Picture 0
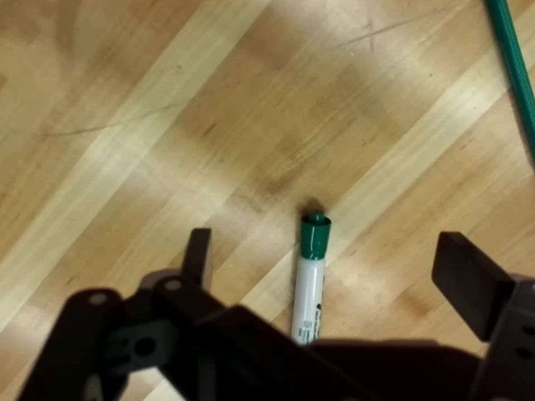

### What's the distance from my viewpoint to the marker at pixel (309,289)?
approximately 25.4 cm

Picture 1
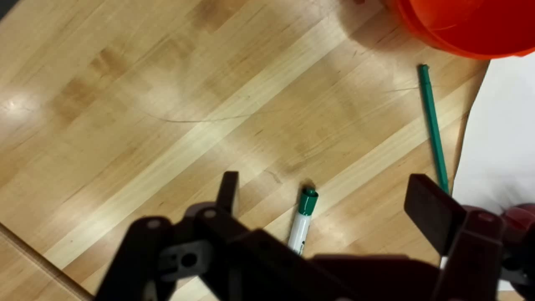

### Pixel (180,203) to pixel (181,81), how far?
approximately 12.8 cm

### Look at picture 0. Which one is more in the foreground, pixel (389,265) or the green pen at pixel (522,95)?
the green pen at pixel (522,95)

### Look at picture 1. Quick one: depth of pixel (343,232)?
approximately 34.3 cm

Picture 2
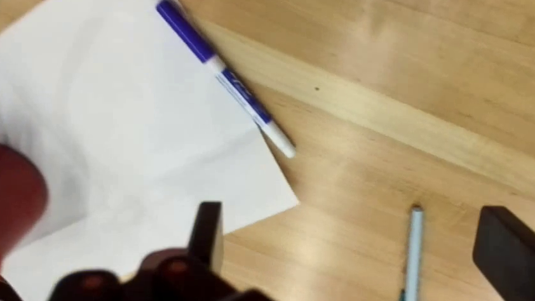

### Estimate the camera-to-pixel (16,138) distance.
approximately 36.2 cm

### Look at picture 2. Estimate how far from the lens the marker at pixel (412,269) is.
approximately 36.8 cm

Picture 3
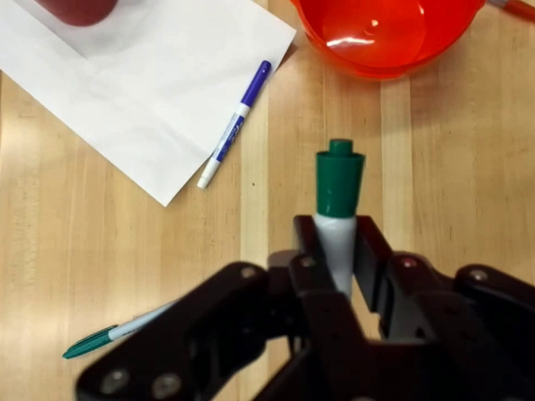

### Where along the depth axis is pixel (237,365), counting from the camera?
approximately 11.5 cm

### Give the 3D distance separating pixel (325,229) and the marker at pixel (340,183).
approximately 1.8 cm

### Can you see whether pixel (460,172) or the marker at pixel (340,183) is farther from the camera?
pixel (460,172)

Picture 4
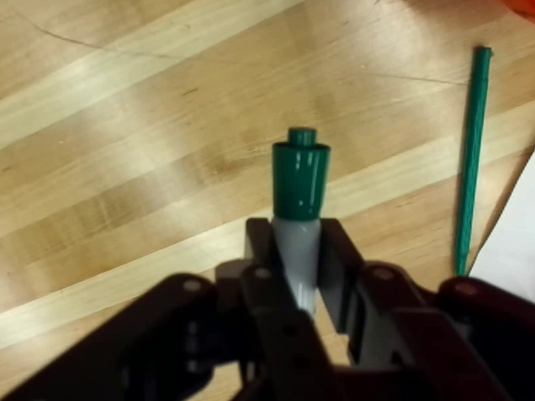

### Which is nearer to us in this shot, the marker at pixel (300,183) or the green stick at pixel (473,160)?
the marker

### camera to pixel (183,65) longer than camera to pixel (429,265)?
no

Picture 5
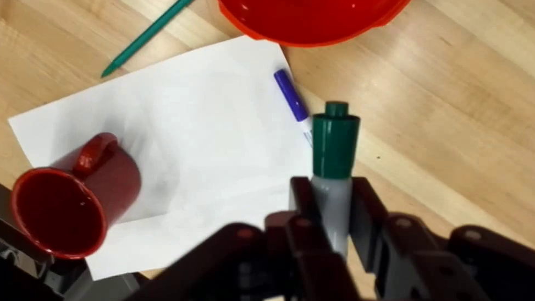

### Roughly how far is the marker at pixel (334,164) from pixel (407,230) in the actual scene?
approximately 4.4 cm

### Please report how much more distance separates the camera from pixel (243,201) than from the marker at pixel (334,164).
approximately 23.8 cm

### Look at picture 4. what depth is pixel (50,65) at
approximately 27.6 cm

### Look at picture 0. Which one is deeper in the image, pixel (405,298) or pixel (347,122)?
pixel (405,298)

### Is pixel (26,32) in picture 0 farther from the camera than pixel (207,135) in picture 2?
no

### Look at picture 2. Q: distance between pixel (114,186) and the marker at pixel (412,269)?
approximately 24.7 cm

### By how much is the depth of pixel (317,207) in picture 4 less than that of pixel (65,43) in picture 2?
16.4 cm

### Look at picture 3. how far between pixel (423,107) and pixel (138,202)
approximately 28.8 cm

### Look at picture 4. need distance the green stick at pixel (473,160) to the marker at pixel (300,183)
approximately 18.5 cm

